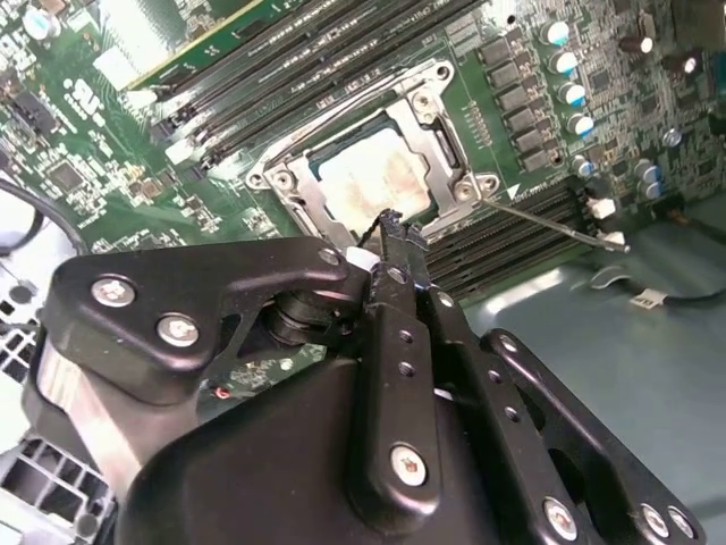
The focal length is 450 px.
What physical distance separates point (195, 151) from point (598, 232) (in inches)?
7.42

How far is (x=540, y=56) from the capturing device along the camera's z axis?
18.3cm

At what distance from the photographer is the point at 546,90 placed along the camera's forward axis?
0.19m

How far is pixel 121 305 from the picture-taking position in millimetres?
68

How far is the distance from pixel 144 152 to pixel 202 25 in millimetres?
61

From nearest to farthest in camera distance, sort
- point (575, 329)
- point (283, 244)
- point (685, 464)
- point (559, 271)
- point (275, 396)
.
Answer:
1. point (275, 396)
2. point (283, 244)
3. point (685, 464)
4. point (575, 329)
5. point (559, 271)

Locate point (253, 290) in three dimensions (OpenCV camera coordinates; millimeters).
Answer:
(-21, 4, 90)

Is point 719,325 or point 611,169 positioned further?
point 611,169

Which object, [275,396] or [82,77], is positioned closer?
[275,396]

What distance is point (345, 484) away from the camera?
6.3 cm

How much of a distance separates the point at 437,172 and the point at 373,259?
84 millimetres

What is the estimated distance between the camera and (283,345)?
0.11 meters

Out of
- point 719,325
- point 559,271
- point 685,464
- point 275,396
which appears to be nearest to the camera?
point 275,396

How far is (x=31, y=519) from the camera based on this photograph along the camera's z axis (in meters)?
0.21

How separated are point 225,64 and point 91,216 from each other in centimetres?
10.1

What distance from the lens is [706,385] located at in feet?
0.53

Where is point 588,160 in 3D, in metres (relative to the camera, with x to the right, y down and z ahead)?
(0.105, -0.051, 0.207)

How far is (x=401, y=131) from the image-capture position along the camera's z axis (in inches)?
7.56

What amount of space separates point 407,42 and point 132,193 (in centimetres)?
14.0

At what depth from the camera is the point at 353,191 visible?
0.20 metres

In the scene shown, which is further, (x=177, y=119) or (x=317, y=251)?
(x=177, y=119)

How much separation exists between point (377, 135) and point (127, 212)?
4.89 inches

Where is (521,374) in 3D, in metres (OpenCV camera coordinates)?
(0.038, 0.025, 0.107)
